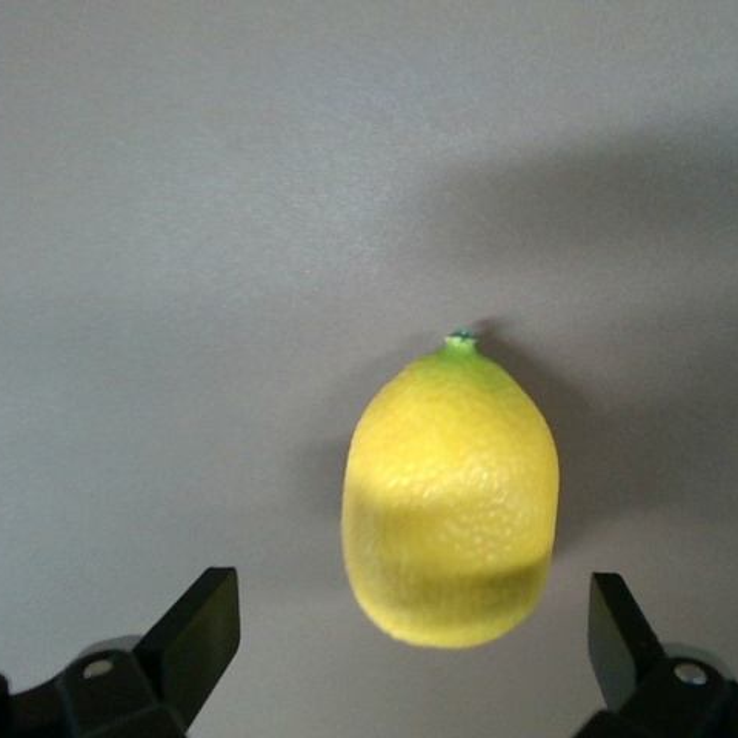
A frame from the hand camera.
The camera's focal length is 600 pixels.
Can you tell whether the lemon is broader than 4.7cm? Yes or no?

Yes

What's the physical length of the lemon? Tell me briefly.

Around 8.8cm, longest side.

